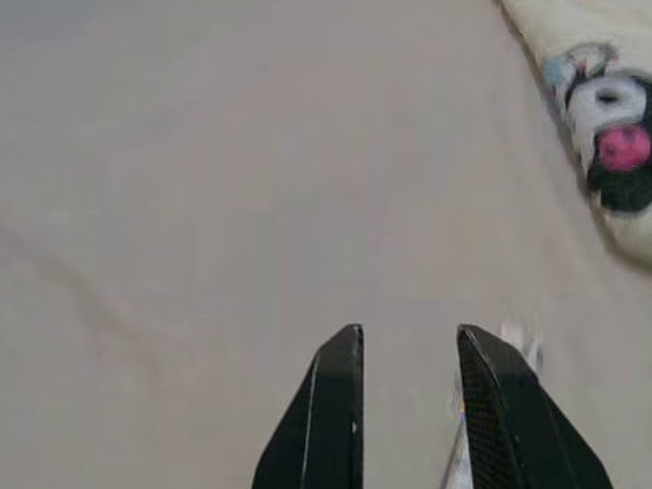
**Where along the depth axis is the spot at pixel column 444, row 239, counting from the camera?**
Approx. 17 inches.

**Looking at this photo, would you say the spot at pixel column 268, row 488 is nearer to the camera than the spot at pixel column 571, row 94?**
Yes.

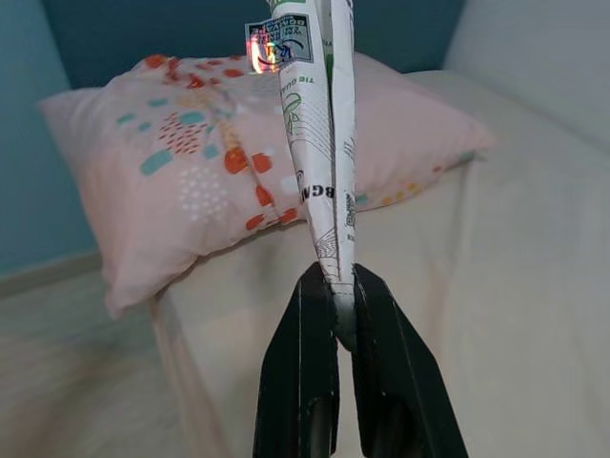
**Where along the depth axis is the spot at pixel column 219, row 224, counting from the camera?**
Approx. 18 inches.

**Looking at this photo, would you say the spot at pixel column 560, row 360 is nearer to the camera than the folded paper wrapper at column 318, row 142?**
No.

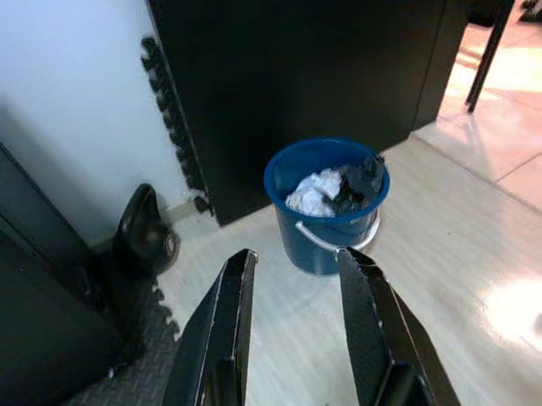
**Where along the depth axis is the dark scrap at column 362, row 179, counting from the camera?**
Approx. 34 inches.

**Looking at this photo, would you say the black kettlebell at column 143, row 229 is nearer to the camera than the spot at pixel column 417, row 153?**
Yes.

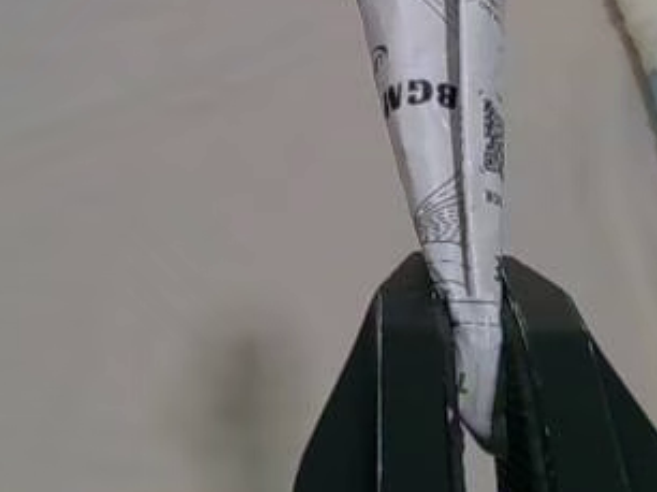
**Where along the depth axis is the spot at pixel column 357, row 351, counting from the camera?**
Approx. 3 inches.

**Looking at this photo, would you say the spot at pixel column 153, row 327 is nearer to the camera than the spot at pixel column 170, row 114?**
Yes.

